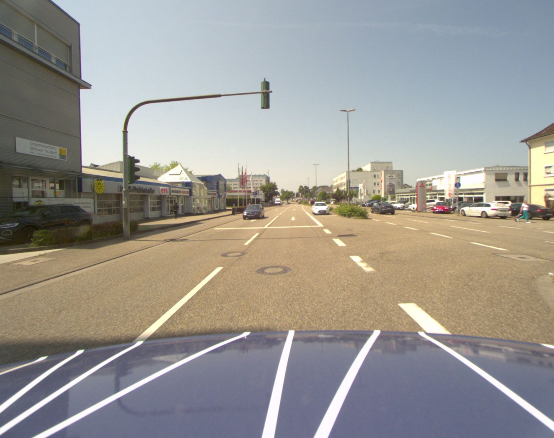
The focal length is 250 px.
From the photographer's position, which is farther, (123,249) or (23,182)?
(23,182)

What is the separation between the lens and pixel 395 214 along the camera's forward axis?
94.6 feet

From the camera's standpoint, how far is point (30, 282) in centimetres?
599

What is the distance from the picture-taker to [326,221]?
61.1 feet

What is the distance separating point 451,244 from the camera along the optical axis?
9.12 m

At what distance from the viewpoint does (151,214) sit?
1097 inches

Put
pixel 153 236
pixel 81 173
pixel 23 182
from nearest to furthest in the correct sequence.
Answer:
pixel 153 236 → pixel 23 182 → pixel 81 173

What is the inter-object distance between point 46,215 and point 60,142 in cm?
788

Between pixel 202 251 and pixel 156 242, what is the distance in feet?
10.3

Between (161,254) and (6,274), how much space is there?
11.5 feet

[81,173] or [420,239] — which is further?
[81,173]

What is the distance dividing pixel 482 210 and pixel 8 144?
34.1 meters

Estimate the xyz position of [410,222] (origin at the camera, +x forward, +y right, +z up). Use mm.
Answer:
(18213, 9999, -266)

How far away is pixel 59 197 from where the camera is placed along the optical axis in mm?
17154

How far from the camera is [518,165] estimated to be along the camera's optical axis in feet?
122

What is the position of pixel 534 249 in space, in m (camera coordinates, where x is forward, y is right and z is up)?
(8.28, 8.95, -1.04)

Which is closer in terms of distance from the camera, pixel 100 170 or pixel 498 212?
pixel 498 212

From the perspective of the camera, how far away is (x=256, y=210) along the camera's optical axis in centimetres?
2404

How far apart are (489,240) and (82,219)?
1894cm

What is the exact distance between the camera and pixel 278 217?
2594cm

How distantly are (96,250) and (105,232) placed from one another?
1984 mm

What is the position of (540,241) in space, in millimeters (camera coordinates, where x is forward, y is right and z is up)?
(9897, 10954, -946)

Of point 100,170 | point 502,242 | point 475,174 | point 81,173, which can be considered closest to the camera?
point 502,242
